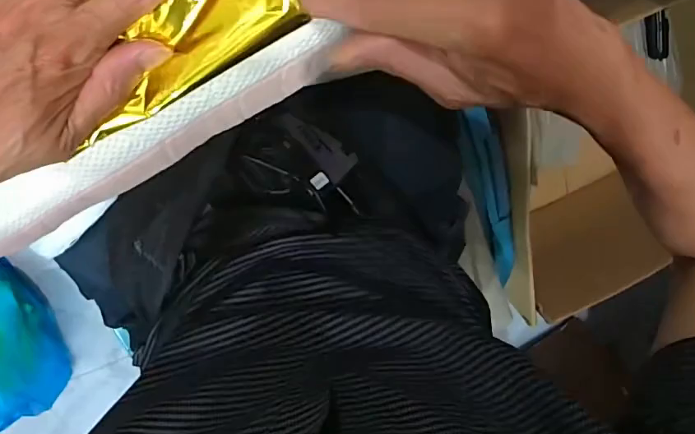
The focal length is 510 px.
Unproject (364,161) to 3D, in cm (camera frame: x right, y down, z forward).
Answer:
(1.5, -4.7, 43.7)

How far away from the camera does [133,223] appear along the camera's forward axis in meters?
0.415

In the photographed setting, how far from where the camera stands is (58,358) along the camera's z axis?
3.160ft

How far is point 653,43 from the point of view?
0.748 meters

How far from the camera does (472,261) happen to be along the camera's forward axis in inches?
24.28

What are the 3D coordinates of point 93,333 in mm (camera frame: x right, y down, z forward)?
(-566, 282, 1041)

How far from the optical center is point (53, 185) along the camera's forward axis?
22.6cm

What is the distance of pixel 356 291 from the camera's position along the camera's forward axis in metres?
0.349

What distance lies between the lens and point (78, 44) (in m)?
0.176

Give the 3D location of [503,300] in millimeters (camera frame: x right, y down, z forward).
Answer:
(219, 115, 671)

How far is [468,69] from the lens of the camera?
0.208 meters

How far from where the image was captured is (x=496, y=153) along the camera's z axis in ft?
2.054

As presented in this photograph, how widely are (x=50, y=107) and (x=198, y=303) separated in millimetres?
214
